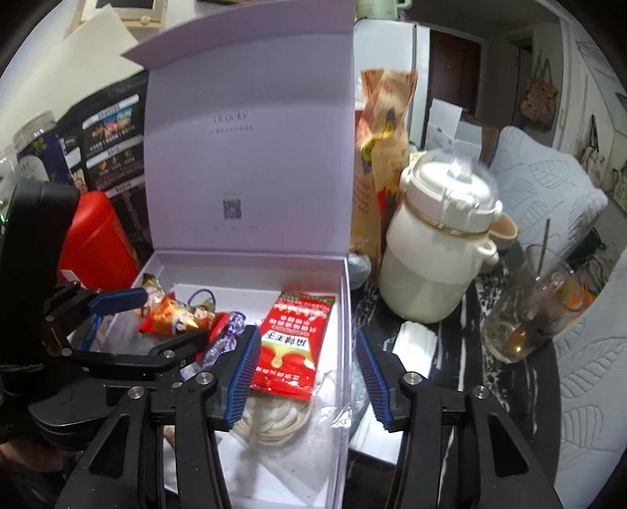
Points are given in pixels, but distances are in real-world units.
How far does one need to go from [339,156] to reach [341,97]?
0.182ft

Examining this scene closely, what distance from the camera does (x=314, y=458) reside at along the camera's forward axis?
0.482 feet

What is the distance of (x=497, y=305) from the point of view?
7.74 inches

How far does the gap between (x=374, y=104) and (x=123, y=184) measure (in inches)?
11.45

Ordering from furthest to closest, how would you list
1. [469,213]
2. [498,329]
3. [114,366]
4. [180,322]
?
[498,329]
[180,322]
[469,213]
[114,366]

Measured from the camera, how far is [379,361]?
0.086 meters

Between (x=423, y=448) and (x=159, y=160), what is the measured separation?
294 millimetres

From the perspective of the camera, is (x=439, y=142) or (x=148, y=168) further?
(x=439, y=142)

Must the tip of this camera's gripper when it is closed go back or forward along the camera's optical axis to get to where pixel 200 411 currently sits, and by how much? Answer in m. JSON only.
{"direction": "back", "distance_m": 0.072}

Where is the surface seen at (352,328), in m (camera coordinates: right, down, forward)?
(0.045, 0.062, 0.237)

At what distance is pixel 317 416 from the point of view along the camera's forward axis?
17.4 centimetres

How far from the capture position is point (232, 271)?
0.829 ft

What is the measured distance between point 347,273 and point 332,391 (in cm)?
10.7

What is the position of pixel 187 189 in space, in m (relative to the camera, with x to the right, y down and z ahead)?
(-0.123, -0.079, 0.214)

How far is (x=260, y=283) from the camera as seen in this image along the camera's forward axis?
262mm

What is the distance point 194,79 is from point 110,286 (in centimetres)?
23.0

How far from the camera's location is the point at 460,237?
0.505 feet

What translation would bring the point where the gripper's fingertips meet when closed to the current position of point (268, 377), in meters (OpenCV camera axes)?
(-0.029, 0.039, 0.023)

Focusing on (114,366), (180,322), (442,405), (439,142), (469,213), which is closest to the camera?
(442,405)

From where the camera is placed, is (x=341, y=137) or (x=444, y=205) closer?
(x=444, y=205)

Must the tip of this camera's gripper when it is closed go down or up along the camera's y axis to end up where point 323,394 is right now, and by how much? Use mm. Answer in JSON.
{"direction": "down", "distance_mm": 73}

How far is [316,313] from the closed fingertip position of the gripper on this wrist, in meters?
0.092

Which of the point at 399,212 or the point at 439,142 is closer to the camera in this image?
the point at 399,212

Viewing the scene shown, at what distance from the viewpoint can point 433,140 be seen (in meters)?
0.570

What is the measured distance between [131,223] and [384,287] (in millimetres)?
313

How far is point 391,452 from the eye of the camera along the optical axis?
0.134 metres

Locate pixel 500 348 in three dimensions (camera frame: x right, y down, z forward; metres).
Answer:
(0.207, 0.088, 0.189)
